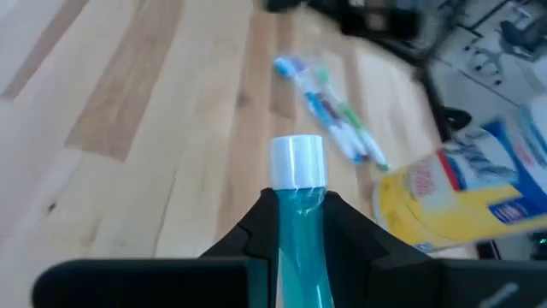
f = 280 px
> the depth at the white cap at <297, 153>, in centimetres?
about 10.0 centimetres
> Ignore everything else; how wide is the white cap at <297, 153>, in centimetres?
about 2.0 centimetres
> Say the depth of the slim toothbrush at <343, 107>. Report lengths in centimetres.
about 41.2 centimetres
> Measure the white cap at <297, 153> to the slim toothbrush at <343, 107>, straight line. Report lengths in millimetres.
about 334 millimetres
